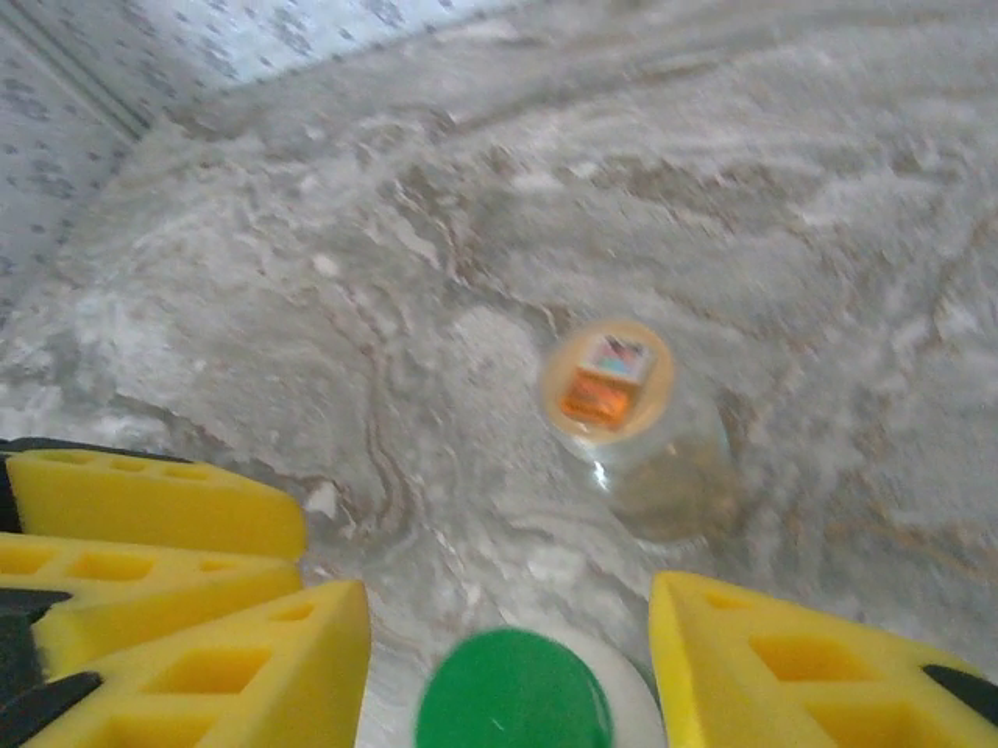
Q1. Is the jar at (615, 382) positioned to the left or right of the gripper in this frame?
A1. right

Q2. lateral offset of the green cap at (515, 700) from the gripper fingers?
A2. right 0.2 cm

Q3. Give the along-axis distance from the fingertip plane to the jar at (615, 382).
A3. 7.4 cm

Q4. How much farther forward along the approach axis is the green cap at (515, 700) than the fingertips?
A4. 1.0 cm

